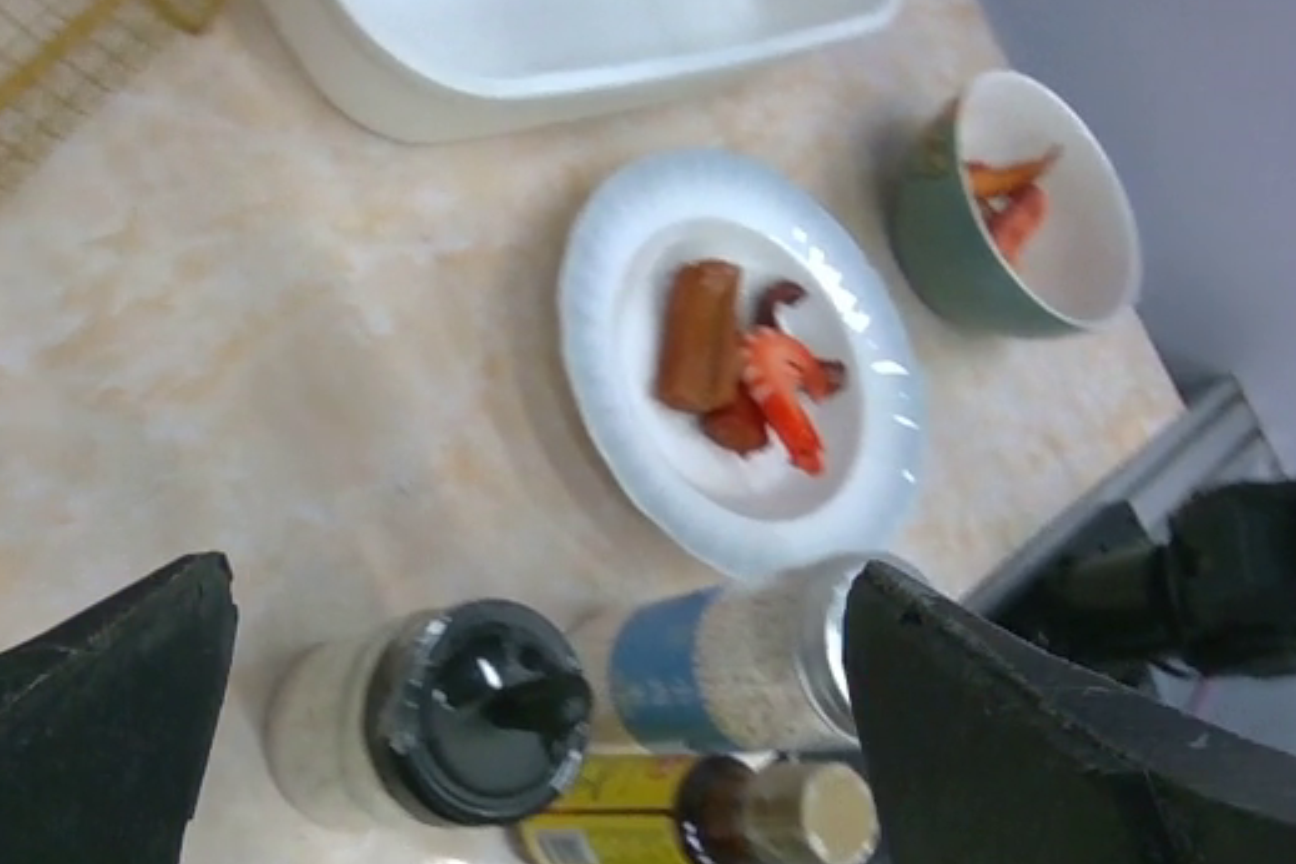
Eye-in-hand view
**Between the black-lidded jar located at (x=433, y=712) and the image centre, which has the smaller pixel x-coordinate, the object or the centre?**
The object.

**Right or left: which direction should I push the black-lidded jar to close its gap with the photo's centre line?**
Right.

